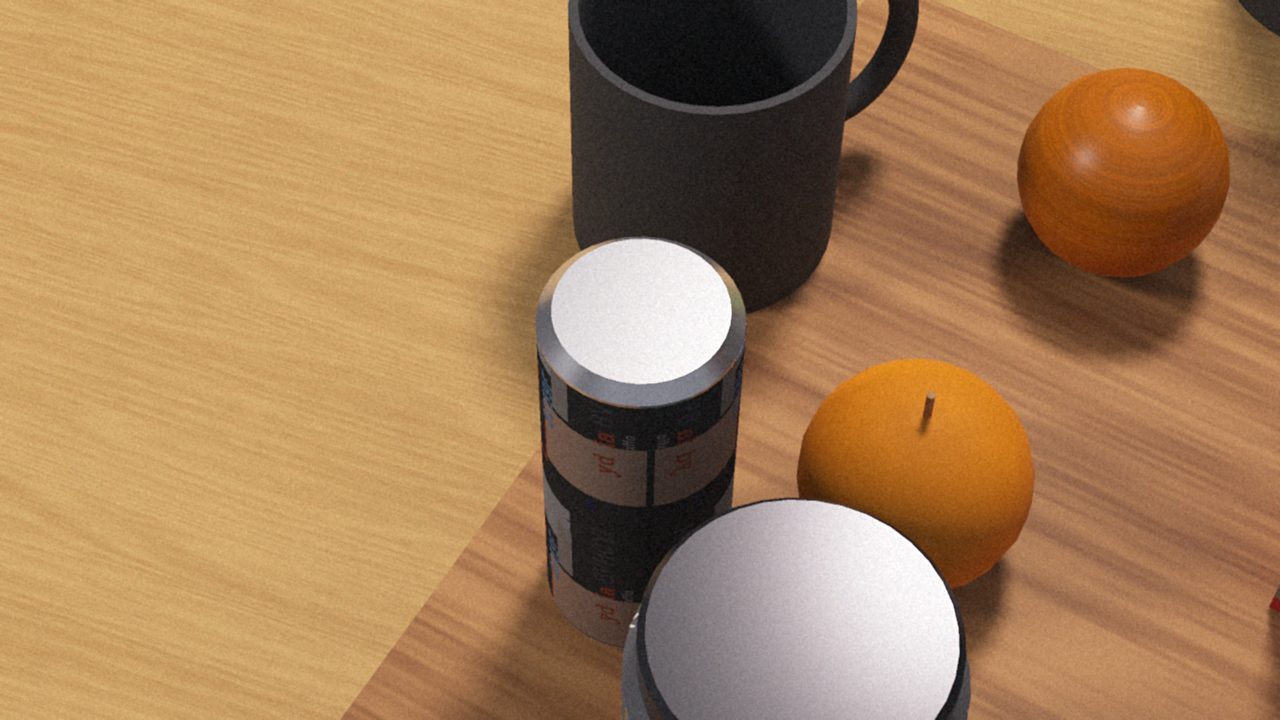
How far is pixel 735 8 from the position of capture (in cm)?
73.2

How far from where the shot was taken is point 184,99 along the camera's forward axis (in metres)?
0.785

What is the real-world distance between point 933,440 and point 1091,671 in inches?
3.51

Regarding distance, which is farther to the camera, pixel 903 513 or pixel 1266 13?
pixel 1266 13

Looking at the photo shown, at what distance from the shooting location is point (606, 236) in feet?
2.357

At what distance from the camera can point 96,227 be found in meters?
0.752

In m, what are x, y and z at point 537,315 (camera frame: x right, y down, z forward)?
(-0.026, -0.011, 0.570)

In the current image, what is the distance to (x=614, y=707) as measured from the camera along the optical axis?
2.137 feet

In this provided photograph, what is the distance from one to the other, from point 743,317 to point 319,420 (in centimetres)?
19.0

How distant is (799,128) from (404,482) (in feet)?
0.531

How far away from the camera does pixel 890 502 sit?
0.629 m

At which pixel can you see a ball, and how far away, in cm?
[1123,172], 69.3 cm

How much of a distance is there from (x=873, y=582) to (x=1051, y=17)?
0.342 m

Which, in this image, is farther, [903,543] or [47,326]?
[47,326]

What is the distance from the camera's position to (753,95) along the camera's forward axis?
2.499ft

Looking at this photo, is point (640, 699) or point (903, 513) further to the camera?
point (903, 513)

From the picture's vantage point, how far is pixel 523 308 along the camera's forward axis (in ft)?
2.409

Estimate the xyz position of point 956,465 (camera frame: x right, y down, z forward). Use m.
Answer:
(0.088, 0.029, 0.628)
